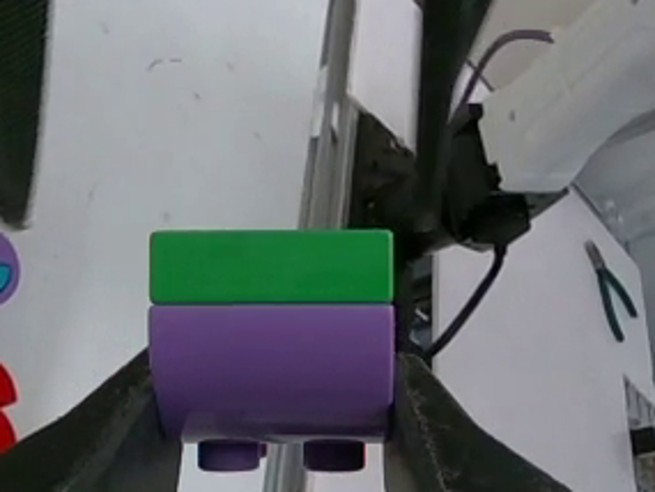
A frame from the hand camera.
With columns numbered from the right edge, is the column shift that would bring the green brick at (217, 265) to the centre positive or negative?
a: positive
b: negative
b: negative

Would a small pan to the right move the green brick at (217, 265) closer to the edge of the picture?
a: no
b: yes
b: yes

